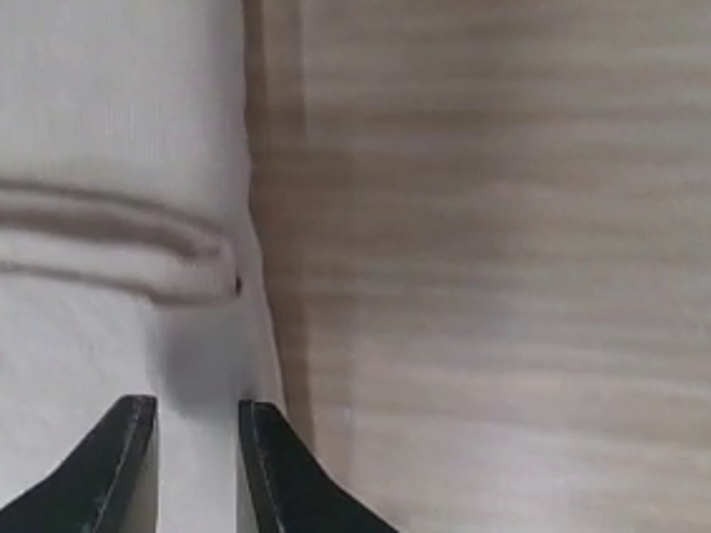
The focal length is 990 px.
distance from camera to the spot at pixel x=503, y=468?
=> 17.2 centimetres
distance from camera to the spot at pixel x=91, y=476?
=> 10.3 centimetres
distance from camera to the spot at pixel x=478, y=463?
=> 17.3 centimetres
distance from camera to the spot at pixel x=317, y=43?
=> 14.0 centimetres
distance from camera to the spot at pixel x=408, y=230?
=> 15.2 centimetres
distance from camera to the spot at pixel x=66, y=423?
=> 17.2 centimetres
